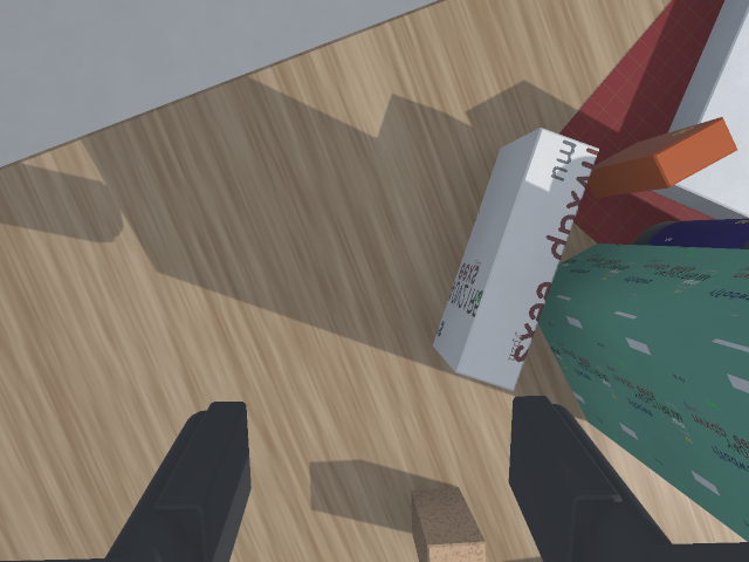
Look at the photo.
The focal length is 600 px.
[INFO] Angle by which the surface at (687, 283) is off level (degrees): 90 degrees
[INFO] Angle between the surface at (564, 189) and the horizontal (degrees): 0 degrees
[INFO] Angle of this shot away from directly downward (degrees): 6 degrees
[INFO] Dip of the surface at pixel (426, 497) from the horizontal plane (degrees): 90 degrees
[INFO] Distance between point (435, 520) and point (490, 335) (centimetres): 9.5 cm
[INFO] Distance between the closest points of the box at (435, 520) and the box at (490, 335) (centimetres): 6.7 cm
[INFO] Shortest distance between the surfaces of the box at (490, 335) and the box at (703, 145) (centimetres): 1.8 cm
